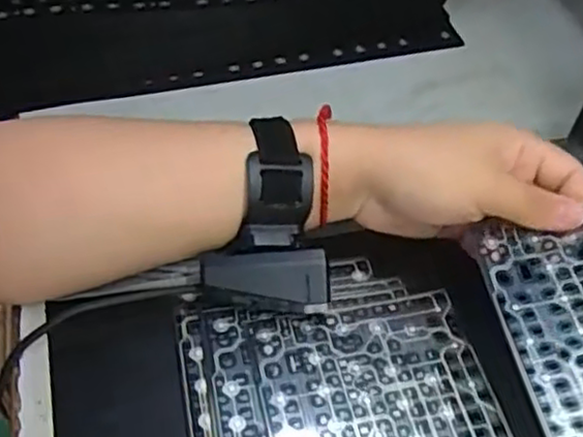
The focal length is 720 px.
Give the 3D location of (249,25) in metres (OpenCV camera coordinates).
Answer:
(-0.033, -0.150, 0.547)

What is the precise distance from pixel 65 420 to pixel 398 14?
39.7 centimetres

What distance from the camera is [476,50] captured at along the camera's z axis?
0.596 meters

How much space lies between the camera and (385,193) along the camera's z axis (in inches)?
15.26

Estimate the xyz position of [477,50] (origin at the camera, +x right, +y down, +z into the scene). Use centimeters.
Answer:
(15.3, -14.0, 59.6)

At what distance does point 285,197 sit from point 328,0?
0.805 feet

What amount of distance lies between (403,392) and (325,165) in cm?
12.6

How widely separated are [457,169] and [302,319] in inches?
4.65

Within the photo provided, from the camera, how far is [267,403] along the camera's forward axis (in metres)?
0.373

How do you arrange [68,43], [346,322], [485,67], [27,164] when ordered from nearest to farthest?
1. [27,164]
2. [346,322]
3. [68,43]
4. [485,67]

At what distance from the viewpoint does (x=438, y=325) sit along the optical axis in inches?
16.14

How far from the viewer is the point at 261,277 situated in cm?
38.7

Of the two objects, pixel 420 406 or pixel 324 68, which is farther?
pixel 324 68

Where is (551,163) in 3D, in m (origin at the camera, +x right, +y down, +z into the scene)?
(0.143, -0.031, 0.401)

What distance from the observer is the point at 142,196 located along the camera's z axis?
369mm

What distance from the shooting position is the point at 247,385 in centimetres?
37.8

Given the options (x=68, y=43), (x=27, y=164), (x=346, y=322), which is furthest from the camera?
(x=68, y=43)

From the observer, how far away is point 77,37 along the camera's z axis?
51.7cm

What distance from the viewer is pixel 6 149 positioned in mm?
365

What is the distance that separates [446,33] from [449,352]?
302mm

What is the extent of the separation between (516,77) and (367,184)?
0.252 metres

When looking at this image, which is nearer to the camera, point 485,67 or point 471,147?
point 471,147
